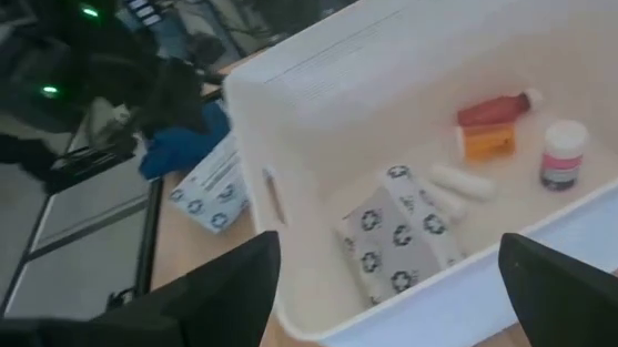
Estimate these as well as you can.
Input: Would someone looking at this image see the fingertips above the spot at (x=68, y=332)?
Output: Yes.
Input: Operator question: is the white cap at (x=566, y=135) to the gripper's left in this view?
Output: no
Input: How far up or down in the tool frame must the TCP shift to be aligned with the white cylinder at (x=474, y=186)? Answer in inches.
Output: Move the gripper 3.5 inches down.
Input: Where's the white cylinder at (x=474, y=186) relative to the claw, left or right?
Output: right
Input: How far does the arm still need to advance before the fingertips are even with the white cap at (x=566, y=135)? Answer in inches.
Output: 10.3 inches ahead.
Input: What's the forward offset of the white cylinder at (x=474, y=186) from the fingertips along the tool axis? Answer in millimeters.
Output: Estimated 315 millimeters.
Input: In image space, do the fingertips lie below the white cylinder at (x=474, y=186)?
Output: Yes.
